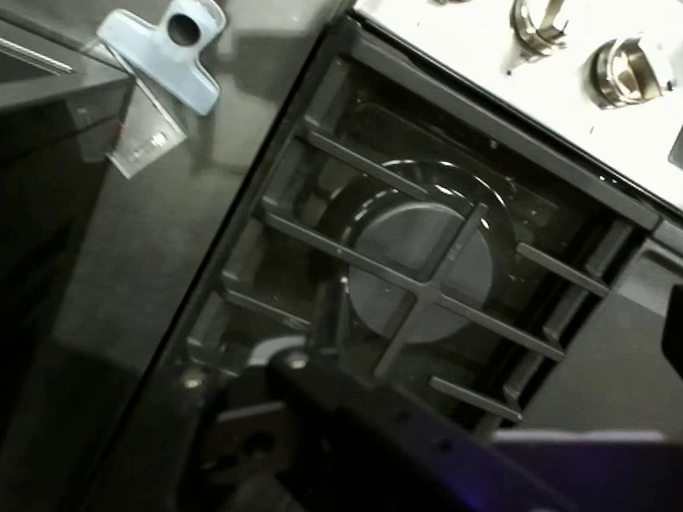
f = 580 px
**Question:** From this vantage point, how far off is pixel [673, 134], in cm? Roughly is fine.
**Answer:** 41 cm.

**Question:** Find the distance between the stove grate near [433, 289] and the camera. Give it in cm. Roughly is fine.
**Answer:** 40 cm.

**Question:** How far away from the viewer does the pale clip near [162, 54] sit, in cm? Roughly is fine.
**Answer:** 42 cm.

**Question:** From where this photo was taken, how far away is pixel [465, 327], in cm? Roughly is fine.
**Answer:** 50 cm.

